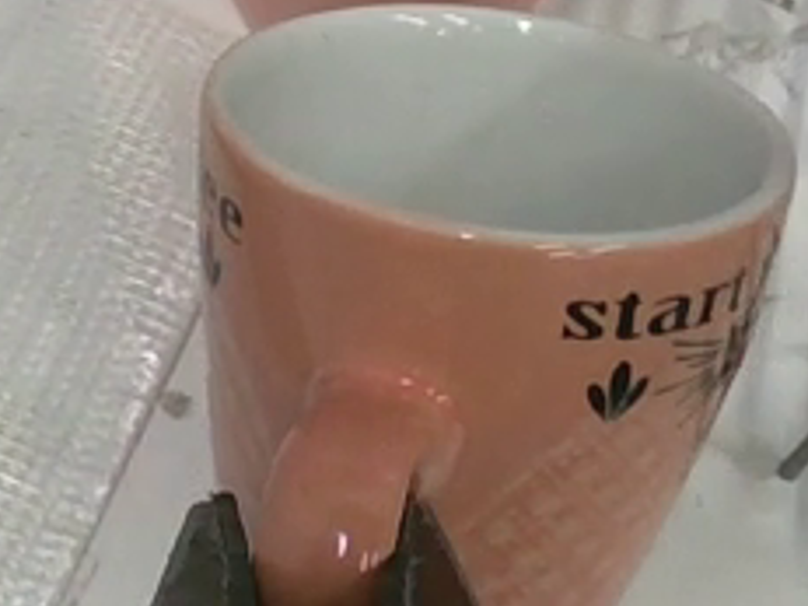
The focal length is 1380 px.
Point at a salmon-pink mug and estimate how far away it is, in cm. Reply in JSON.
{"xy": [501, 369], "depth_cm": 13.6}
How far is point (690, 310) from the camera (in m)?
0.139
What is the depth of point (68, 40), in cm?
25.1
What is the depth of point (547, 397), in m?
0.139
